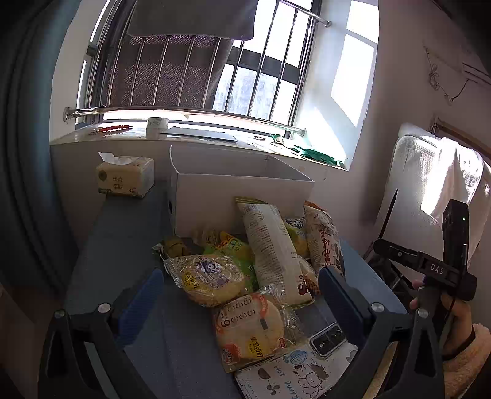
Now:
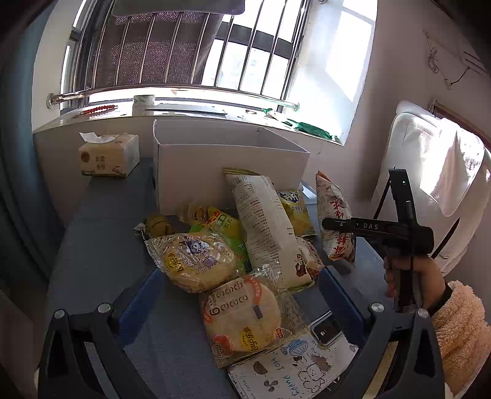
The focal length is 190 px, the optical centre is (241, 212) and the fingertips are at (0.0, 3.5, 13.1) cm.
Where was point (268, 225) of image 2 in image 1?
[274, 249]
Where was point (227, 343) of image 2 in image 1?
[236, 351]
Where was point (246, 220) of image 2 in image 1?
[255, 245]
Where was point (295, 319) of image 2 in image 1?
[297, 331]
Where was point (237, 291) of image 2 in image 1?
[246, 306]
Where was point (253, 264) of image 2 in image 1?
[260, 283]
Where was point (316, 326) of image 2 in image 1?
[315, 339]
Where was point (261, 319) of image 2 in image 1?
[267, 330]
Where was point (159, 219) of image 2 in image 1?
[176, 241]
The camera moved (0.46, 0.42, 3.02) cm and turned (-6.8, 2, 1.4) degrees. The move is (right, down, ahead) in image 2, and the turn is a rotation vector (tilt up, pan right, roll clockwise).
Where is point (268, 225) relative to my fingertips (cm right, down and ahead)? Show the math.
In image 1: (274, 249)
Lens distortion: small
Without the rotation = (274, 249) rotated by (6.8, -2, -1.4) degrees = (267, 225)
Shift in x = 267 - 268 = -1 px, too small to triangulate
Depth by eye ≈ 21.8 cm
Right of the camera = (x - centre x) × depth / focal length = (268 - 241) × 21.8 / 190 = 3.1 cm
Down from the camera = (y - centre y) × depth / focal length = (225 - 212) × 21.8 / 190 = 1.5 cm
Offset = (right, down, depth) - fingertips = (3.1, 1.5, 21.8) - (0.0, 3.5, 13.1) = (3.1, -2.0, 8.7) cm
If I closed now, would that point be between the fingertips? no
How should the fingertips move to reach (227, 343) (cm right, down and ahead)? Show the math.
In image 1: (236, 351)
Lens distortion: too large to triangulate
Depth by eye ≈ 14.1 cm
Right of the camera ≈ -1.3 cm
Down from the camera ≈ 11.9 cm
Offset = (right, down, depth) - fingertips = (-1.3, 11.9, 14.1) - (0.0, 3.5, 13.1) = (-1.3, 8.4, 1.0) cm
If I closed now, would that point be between the fingertips? no
